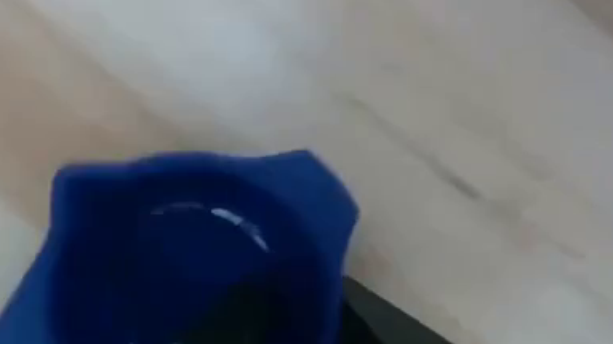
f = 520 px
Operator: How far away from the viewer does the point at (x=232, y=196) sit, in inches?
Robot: around 3.7 in
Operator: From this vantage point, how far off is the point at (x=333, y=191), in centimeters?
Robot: around 10.1 cm
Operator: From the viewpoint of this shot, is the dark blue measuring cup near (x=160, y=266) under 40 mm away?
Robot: no
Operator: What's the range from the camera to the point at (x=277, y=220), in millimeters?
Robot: around 95 mm
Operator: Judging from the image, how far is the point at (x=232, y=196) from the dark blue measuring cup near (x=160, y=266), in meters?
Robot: around 0.019 m
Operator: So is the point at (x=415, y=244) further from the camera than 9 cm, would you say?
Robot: yes
